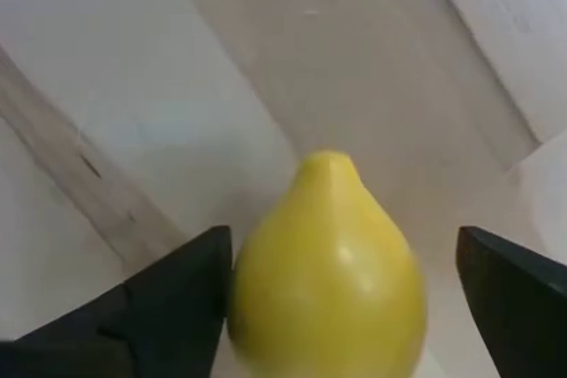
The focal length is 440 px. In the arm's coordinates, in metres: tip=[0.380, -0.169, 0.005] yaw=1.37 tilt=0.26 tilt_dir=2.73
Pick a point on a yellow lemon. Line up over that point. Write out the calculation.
Yellow lemon: pixel (329, 301)
Spot straight below the gripper: (357, 244)
Offset right in the picture ≈ -0.008 m
Offset up in the picture ≈ -0.004 m
Picture right, in the arm's axes = (cos(yaw), sin(yaw)) = (cos(1.37), sin(1.37)) = (0.199, 0.980)
Picture up, in the arm's axes = (-sin(yaw), cos(yaw)) = (-0.980, 0.199)
Move = offset right × picture right + offset up × picture up = -0.008 × (0.199, 0.980) + (-0.004) × (-0.980, 0.199) = (0.002, -0.009) m
Target = tip + move = (0.380, -0.169) + (0.002, -0.009) = (0.382, -0.178) m
Length of the move = √(0.002² + (-0.009)²) = 0.009 m
Lined up before the move (within 0.02 m)? 0.009 < 0.02, so yes
